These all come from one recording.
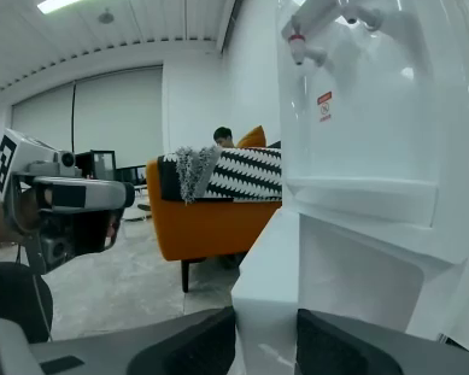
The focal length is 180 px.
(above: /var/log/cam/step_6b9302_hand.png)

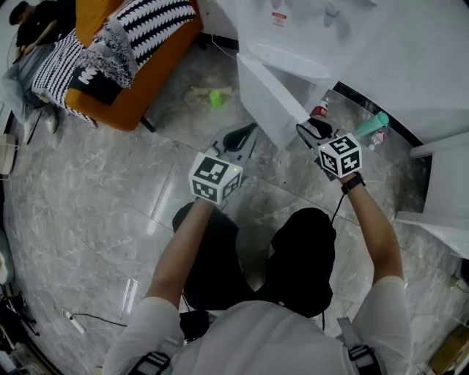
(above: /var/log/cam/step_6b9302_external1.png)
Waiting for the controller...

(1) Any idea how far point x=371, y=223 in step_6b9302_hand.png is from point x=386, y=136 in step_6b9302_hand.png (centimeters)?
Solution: 9.7 cm
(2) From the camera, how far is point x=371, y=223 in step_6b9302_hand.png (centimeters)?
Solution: 14.6 cm
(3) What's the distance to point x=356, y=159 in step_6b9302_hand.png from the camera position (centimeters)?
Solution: 19.9 cm
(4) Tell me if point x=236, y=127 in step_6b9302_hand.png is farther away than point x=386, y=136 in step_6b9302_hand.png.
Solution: Yep
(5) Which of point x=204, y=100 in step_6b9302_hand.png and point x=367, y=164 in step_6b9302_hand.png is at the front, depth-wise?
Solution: Point x=367, y=164 in step_6b9302_hand.png
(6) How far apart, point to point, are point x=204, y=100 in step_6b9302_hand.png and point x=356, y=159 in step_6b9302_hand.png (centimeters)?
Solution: 322.7 cm
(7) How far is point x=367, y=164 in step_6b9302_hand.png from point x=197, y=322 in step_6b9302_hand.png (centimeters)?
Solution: 22.6 cm
